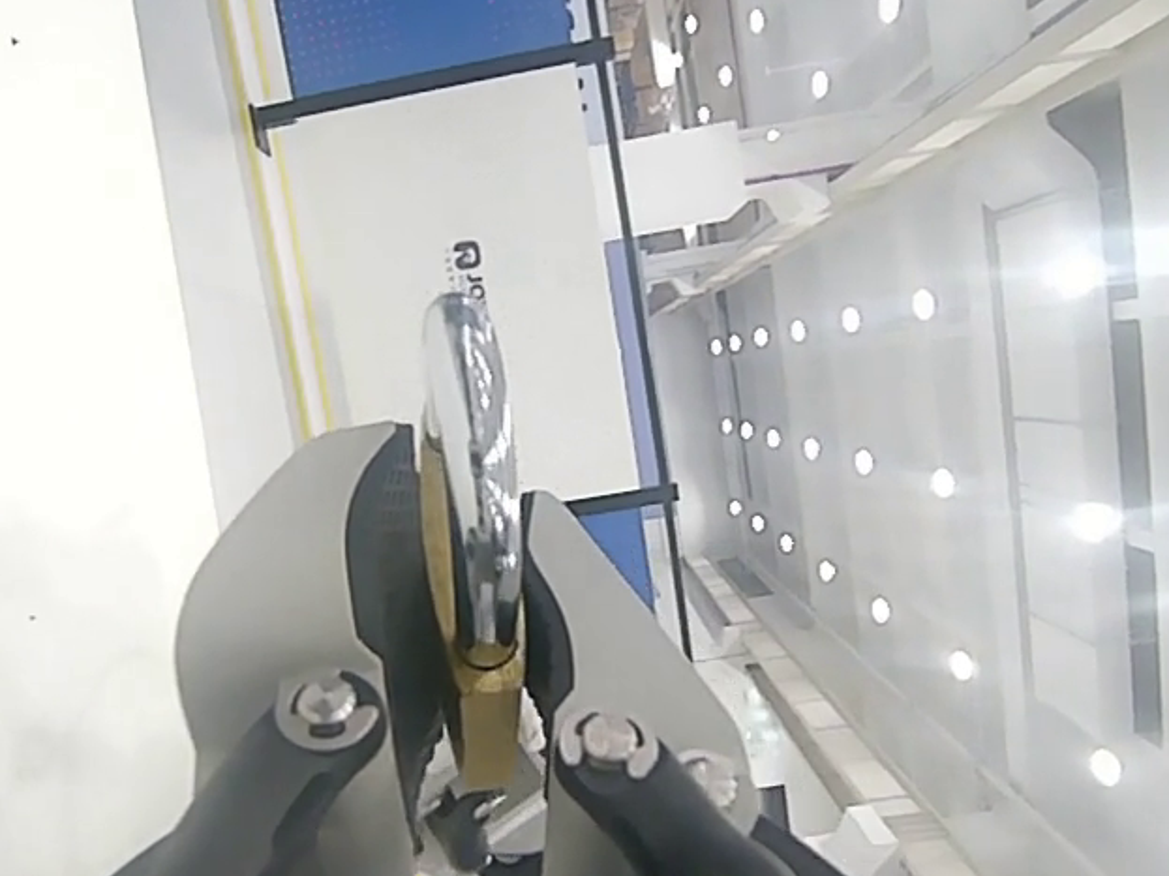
Planning a pinch grasp on the padlock: how wide is it? (Unit: cm) Return JSON.

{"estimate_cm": 1.2}

how long is the padlock actually, not in the image
(Unit: cm) Return JSON.

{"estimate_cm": 6.7}

